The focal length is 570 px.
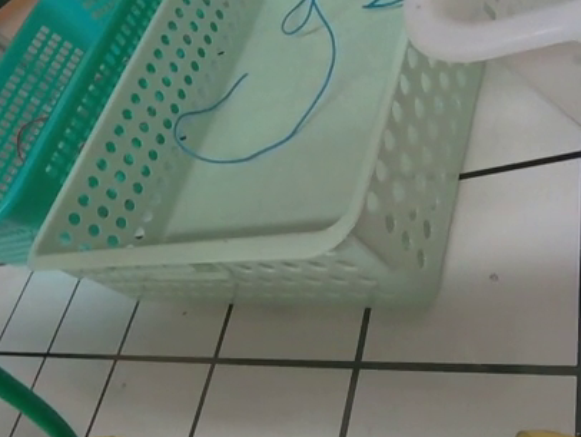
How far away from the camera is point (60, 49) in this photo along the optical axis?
2.187 feet

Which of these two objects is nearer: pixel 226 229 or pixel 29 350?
pixel 226 229

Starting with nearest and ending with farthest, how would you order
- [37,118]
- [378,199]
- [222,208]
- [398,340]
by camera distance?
[378,199] < [398,340] < [222,208] < [37,118]

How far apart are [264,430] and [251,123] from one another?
239mm

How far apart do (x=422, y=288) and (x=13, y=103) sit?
1.766 feet

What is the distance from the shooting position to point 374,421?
242mm

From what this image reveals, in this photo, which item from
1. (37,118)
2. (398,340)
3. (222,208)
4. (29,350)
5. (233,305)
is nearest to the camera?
(398,340)

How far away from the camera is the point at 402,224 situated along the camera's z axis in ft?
0.76

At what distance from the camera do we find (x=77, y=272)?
35.4 centimetres

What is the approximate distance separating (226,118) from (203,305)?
0.17 meters

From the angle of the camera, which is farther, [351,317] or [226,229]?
[226,229]

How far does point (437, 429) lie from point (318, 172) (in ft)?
0.59

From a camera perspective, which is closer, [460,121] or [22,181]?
[460,121]

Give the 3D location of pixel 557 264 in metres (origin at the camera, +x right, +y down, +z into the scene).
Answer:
(0.110, 0.019, 0.228)

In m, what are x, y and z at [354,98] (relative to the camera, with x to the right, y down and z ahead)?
(0.042, -0.078, 0.373)

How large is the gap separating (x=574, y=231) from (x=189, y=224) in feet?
0.88

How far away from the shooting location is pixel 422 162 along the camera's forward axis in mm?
250

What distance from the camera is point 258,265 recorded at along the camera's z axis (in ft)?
0.85

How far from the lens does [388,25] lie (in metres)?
0.39

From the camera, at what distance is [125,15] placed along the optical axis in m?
0.46

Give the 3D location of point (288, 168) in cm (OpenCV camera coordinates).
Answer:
(-0.1, -3.3, 37.7)

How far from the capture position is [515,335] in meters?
0.22

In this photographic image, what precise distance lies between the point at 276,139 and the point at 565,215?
0.22 m
